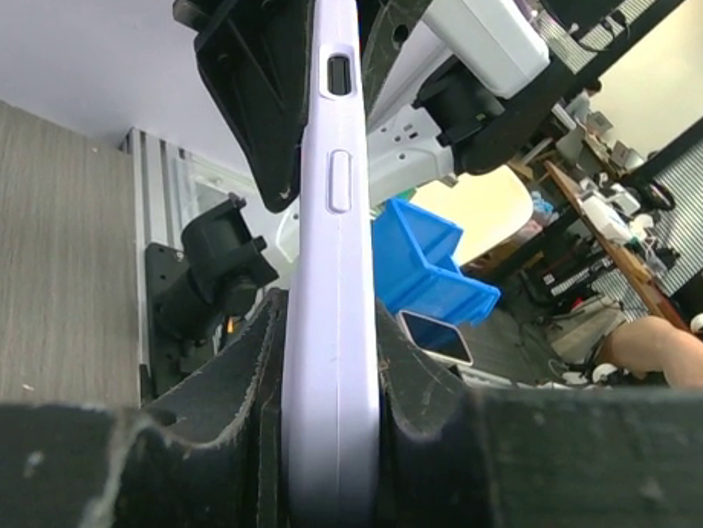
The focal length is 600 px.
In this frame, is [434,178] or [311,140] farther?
[434,178]

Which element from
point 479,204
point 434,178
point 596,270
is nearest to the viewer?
point 434,178

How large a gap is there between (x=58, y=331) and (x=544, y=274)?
3815 mm

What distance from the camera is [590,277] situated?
12.727ft

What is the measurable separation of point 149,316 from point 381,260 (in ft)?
1.359

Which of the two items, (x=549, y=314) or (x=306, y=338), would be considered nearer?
(x=306, y=338)

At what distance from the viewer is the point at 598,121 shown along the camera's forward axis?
4.744 meters

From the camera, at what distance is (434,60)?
827mm

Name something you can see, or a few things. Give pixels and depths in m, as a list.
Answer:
- case (335, 225): 0.101 m

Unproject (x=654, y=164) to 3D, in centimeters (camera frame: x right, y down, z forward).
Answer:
(213.6, -70.2, 420.8)

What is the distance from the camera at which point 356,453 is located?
0.078 metres

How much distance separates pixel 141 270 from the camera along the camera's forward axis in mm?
638

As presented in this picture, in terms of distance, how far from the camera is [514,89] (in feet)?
1.617

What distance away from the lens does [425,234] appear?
40.62 inches

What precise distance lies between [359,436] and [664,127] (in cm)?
500.4

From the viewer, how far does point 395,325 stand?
0.116 metres

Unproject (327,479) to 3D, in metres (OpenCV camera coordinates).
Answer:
(-0.003, 0.027, 0.077)

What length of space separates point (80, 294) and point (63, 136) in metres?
0.229
